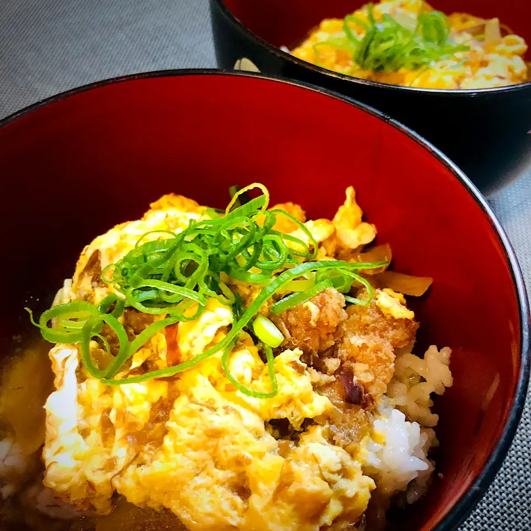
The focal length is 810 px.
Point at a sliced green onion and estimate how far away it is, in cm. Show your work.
Location: (250, 313)
Endpoints: (108, 384), (385, 262)
Span in pixels = √((385 - 108)² + (384 - 262)²) = 303 px
Physical span ≈ 6.9 cm
Distance from the camera = focal length · physical span / span in pixels = 810 · 6.9 / 303 = 18.4 cm
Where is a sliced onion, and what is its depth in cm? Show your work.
Location: (403, 282)
Endpoints: (371, 278), (429, 286)
Span in pixels = √((429 - 371)² + (286 - 278)²) = 59 px
Physical span ≈ 1.5 cm
Distance from the camera = focal length · physical span / span in pixels = 810 · 1.5 / 59 = 20.6 cm
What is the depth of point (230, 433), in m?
0.17
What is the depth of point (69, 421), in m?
0.18
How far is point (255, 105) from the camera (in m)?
0.22
